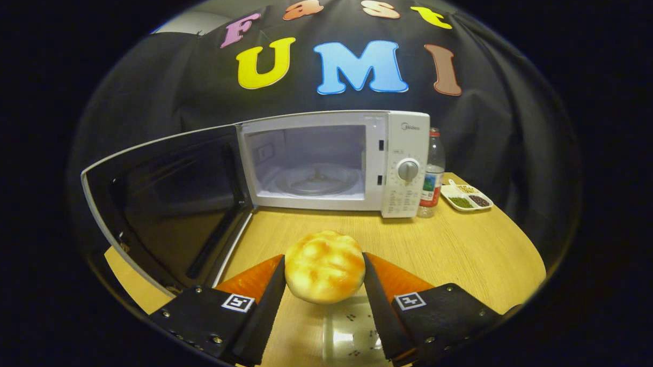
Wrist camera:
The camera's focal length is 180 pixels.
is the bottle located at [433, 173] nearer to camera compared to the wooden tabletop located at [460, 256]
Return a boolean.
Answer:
False
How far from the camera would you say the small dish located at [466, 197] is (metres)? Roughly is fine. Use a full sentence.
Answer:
The camera is separated from the small dish located at [466, 197] by 0.39 m.
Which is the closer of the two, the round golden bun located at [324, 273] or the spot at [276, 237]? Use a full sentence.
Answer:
Of the round golden bun located at [324, 273] and the spot at [276, 237], the lower depth value goes to the round golden bun located at [324, 273].
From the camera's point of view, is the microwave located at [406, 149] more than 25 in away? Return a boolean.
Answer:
False
